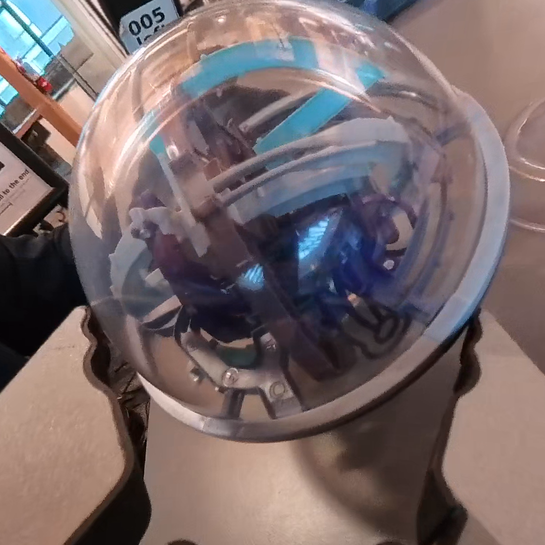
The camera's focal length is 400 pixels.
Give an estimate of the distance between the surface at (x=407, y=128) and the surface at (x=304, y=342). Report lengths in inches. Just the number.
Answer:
2.6
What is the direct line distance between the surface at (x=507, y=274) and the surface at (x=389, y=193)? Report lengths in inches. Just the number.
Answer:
4.6
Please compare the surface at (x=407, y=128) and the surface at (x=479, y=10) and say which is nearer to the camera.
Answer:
surface at (x=407, y=128)
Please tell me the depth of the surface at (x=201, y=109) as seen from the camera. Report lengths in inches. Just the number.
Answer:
4.8
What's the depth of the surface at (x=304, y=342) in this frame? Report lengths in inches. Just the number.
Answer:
4.3
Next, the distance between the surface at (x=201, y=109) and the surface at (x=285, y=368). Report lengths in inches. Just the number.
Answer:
3.0
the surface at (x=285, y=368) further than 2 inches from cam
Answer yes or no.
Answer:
Yes.
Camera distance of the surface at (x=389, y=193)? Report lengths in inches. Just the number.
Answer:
4.4
